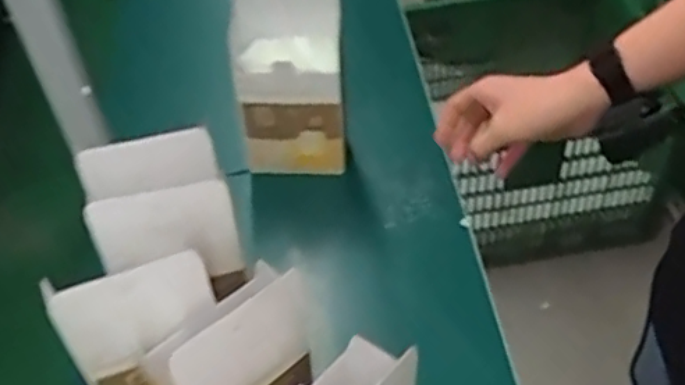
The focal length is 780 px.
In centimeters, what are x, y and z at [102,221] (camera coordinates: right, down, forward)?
(-19.4, 2.4, 62.9)

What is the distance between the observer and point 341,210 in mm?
930

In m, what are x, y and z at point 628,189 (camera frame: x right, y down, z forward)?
(0.595, -0.006, 1.635)

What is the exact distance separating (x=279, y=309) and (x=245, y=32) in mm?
371

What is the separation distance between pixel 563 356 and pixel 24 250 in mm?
1138

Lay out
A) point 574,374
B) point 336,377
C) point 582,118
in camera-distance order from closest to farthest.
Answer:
point 336,377, point 582,118, point 574,374

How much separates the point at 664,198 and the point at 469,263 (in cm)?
93.2

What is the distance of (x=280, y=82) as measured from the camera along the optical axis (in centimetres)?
86.0

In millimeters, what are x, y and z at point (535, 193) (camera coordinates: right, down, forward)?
(389, 3, 1584)

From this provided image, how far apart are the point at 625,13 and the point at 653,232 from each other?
52.5cm

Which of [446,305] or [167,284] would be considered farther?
[446,305]

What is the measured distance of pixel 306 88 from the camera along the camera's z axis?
0.872m

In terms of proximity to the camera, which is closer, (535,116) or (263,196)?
(535,116)

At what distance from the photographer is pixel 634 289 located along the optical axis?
5.574 ft

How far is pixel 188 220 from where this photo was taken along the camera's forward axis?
0.661 metres

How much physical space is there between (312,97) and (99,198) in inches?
12.19

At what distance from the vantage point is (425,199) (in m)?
0.924

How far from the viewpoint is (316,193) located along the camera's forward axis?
93.8 cm

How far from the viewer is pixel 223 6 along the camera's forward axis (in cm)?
178.9

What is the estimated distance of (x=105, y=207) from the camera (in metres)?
0.629

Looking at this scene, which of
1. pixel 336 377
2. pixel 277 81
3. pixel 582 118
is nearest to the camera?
pixel 336 377

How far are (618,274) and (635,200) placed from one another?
6.80 inches

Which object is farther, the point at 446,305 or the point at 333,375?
the point at 446,305
